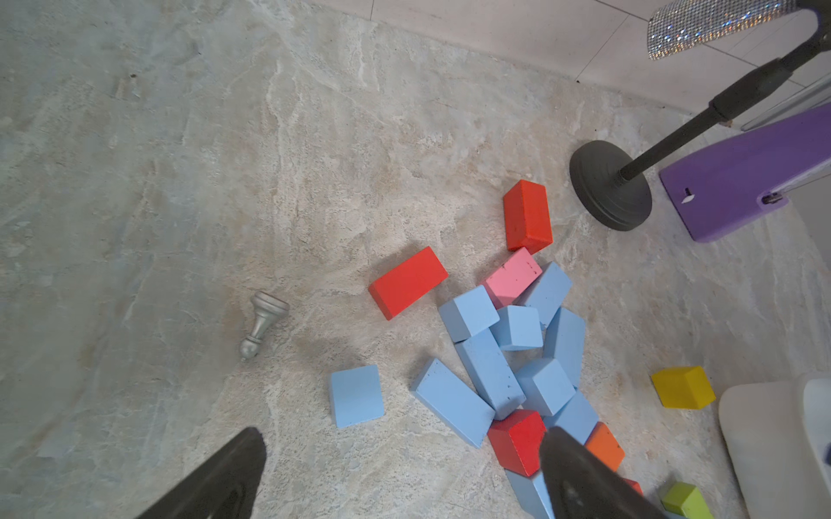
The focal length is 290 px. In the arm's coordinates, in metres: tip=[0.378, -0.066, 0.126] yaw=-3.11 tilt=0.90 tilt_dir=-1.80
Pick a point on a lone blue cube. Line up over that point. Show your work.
Lone blue cube: at (356, 395)
Spot straight below the gripper: (359, 419)
Gap right in the picture ≈ -0.003 m
Gap up in the picture ≈ 0.012 m
Picture right, in the arm's axes = (cos(yaw), sin(yaw)) = (cos(-3.11), sin(-3.11)) = (-1.000, -0.032)
Picture up, in the arm's axes = (-sin(yaw), cos(yaw)) = (0.032, -1.000)
Move = gap right × picture right + gap up × picture up = -0.003 × (-1.000, -0.032) + 0.012 × (0.032, -1.000) = (0.003, -0.012) m
Goal = tip + move = (0.378, -0.066) + (0.003, -0.012) = (0.381, -0.078) m
Distance to move = √(0.003² + (-0.012)²) = 0.012 m
Already lined up (within 0.02 m)? 0.012 < 0.02, so yes
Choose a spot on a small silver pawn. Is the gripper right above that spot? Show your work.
Small silver pawn: at (262, 329)
Spot straight below the gripper: (359, 419)
Gap right in the picture ≈ -0.061 m
Gap up in the picture ≈ 0.049 m
Picture right, in the arm's axes = (cos(yaw), sin(yaw)) = (cos(-3.11), sin(-3.11)) = (-1.000, -0.032)
Picture up, in the arm's axes = (-sin(yaw), cos(yaw)) = (0.032, -1.000)
Move = gap right × picture right + gap up × picture up = -0.061 × (-1.000, -0.032) + 0.049 × (0.032, -1.000) = (0.063, -0.047) m
Goal = tip + move = (0.378, -0.066) + (0.063, -0.047) = (0.441, -0.113) m
Distance to move = √(0.063² + (-0.047)²) = 0.079 m
Lined up (within 0.02 m)? 0.079 ≥ 0.02, so no
